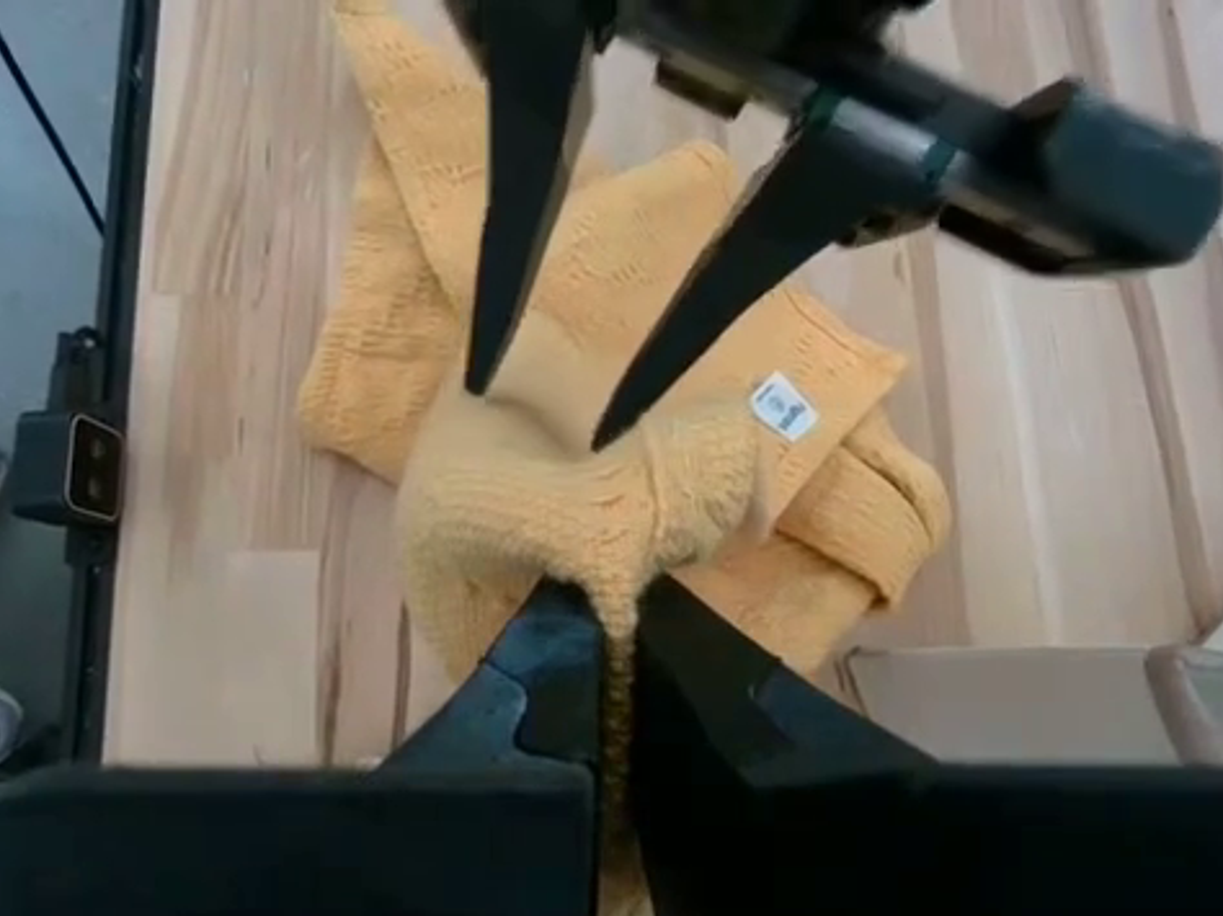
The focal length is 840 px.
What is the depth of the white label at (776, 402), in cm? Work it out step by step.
True size ≈ 3.4 cm
Edges: (759, 385), (807, 433)
Size in the image = √((807 - 759)² + (433 - 385)²) = 68 px
Depth = focal length × true size / size in the image = 840 × 3.4 / 68 = 42.0 cm
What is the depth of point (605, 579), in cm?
9.3
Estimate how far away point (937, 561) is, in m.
0.409
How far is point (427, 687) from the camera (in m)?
0.392
